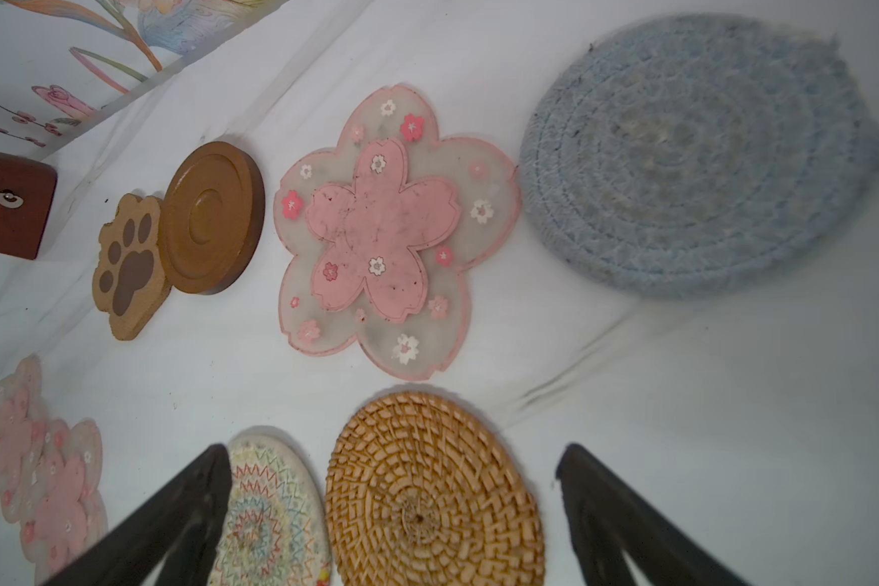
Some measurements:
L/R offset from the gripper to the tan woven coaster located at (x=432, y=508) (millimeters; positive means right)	20
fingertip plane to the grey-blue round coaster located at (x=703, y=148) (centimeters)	6.8
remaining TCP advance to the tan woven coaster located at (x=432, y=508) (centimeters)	3.1
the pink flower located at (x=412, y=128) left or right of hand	right
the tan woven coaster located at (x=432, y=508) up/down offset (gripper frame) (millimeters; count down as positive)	74
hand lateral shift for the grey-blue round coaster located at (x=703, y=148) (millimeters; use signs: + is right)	117
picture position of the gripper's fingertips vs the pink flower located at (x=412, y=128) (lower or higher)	lower
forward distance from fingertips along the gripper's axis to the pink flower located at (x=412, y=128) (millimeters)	141
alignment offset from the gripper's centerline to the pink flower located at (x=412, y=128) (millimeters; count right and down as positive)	(14, -70)
